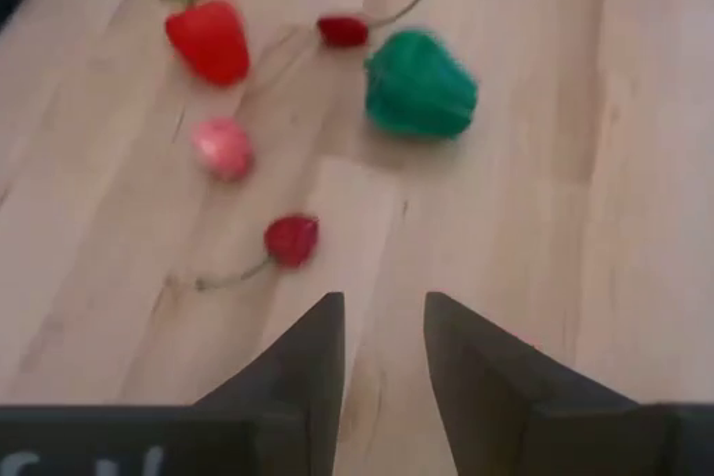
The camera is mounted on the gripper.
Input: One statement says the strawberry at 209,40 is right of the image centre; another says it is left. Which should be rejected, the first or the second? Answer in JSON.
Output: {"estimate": "the first"}
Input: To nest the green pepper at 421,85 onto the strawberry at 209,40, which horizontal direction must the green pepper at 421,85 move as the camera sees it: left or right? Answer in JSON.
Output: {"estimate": "left"}
